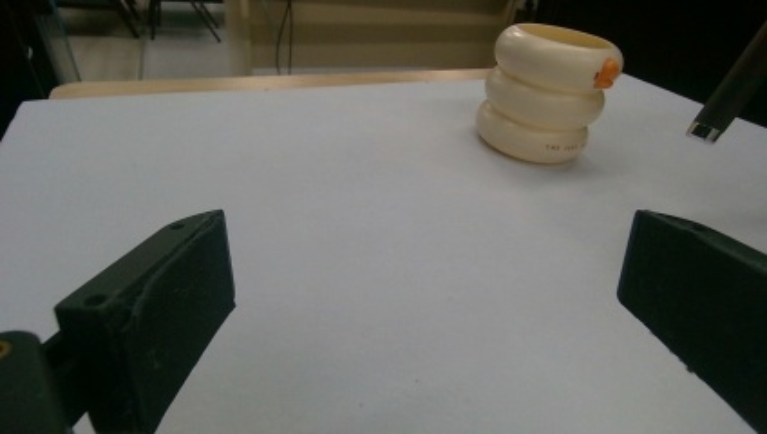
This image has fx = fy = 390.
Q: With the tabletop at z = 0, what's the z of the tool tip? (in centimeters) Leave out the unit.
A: 8.9
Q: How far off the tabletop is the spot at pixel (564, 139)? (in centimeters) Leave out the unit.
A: 2.9
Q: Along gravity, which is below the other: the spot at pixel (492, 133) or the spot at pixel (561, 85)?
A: spot at pixel (492, 133)
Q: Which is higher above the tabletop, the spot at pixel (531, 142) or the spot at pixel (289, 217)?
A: spot at pixel (531, 142)
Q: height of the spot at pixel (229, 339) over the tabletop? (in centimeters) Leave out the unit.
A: 0.0
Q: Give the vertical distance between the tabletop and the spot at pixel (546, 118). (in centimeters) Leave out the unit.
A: 4.5
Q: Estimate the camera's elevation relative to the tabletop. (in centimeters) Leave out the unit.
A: 15.6
